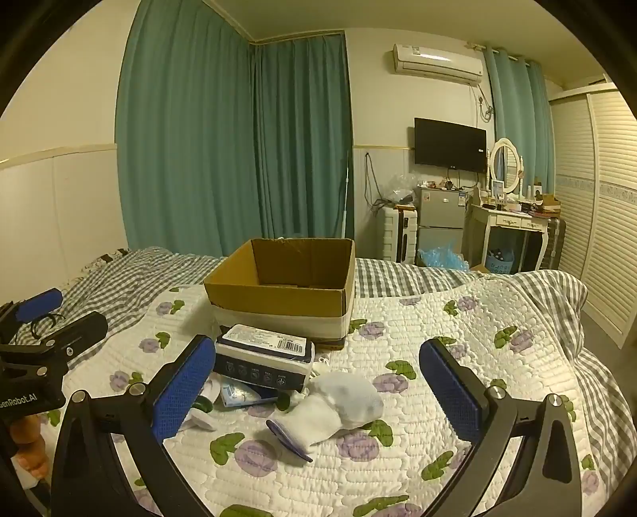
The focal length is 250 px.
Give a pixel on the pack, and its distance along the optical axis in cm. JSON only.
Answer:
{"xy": [265, 356], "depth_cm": 24.8}

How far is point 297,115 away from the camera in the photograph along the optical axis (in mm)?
1973

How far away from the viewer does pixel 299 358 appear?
0.258m

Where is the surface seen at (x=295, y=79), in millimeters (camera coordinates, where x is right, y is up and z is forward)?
(-216, 1782, 1840)

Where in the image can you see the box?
(287,284)

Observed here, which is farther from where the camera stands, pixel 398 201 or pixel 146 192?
pixel 398 201

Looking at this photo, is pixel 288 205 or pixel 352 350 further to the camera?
pixel 288 205

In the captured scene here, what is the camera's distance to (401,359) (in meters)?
0.331

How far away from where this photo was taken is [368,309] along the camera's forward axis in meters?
0.449

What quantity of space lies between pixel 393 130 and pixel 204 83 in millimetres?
1580

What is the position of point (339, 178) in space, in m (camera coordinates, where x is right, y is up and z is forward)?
(0.196, 0.813, 2.164)

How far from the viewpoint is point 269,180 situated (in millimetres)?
2207

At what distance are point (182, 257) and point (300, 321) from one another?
0.594 m

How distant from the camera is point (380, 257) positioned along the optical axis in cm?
195.2

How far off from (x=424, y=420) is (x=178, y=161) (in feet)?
4.944

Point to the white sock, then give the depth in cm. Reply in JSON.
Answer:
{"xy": [335, 410], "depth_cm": 21.6}

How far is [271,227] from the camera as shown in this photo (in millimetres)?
2361

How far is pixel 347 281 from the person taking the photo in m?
0.334

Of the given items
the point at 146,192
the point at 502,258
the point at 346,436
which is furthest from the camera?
the point at 502,258

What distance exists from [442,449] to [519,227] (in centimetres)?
209.9
